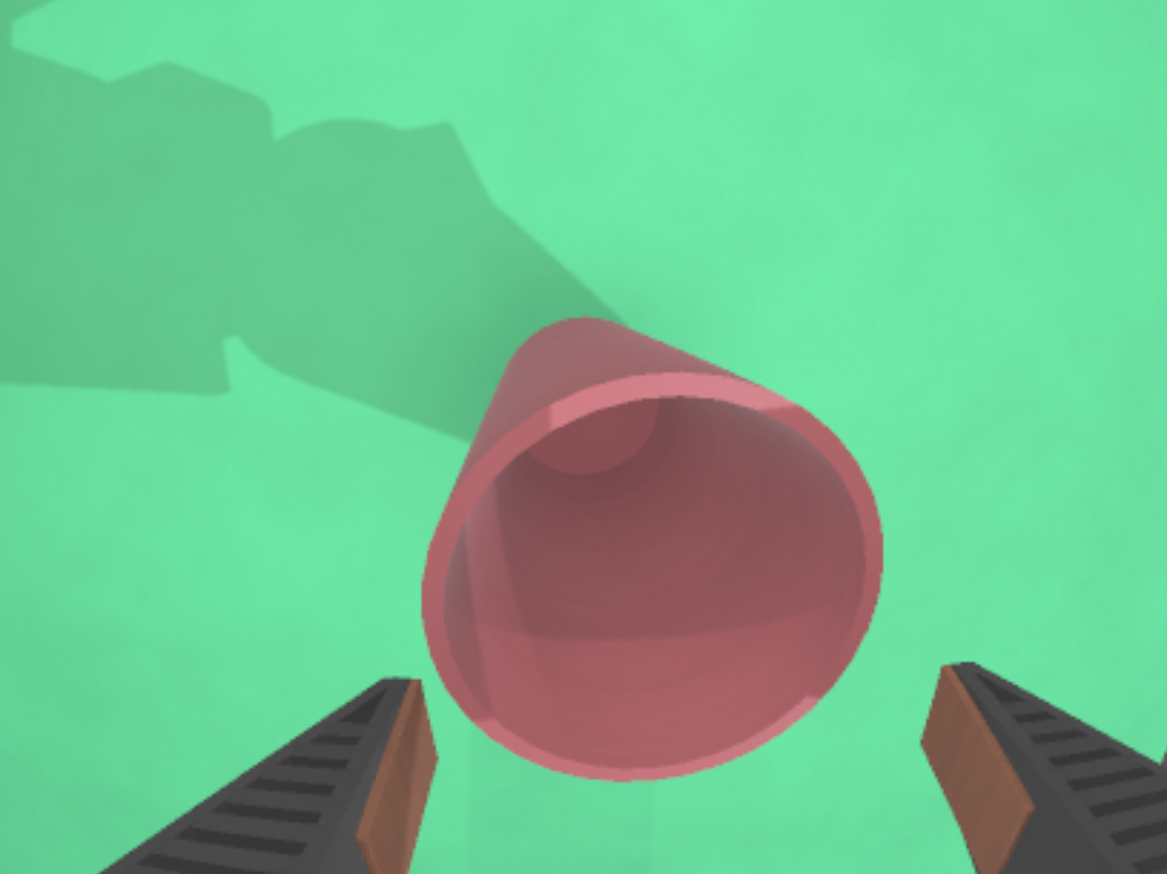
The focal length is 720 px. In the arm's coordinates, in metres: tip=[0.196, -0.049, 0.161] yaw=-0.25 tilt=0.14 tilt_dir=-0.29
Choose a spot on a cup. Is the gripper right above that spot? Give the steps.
Cup: pixel (646, 560)
Going straight down, the gripper lands at: (603, 481)
Offset right in the picture ≈ 0.004 m
Offset up in the picture ≈ -0.003 m
Picture right, in the arm's axes = (cos(yaw), sin(yaw)) = (cos(-0.25), sin(-0.25)) = (0.969, -0.247)
Picture up, in the arm's axes = (-sin(yaw), cos(yaw)) = (0.247, 0.969)
Move = offset right · picture right + offset up · picture up = 0.004 · (0.969, -0.247) + (-0.003) · (0.247, 0.969) = (0.003, -0.004) m
Goal = tip + move = (0.196, -0.049) + (0.003, -0.004) = (0.199, -0.053) m
Distance to move = √(0.003² + (-0.004)²) = 0.005 m
Lined up (within 0.02 m)? 0.005 < 0.02, so yes
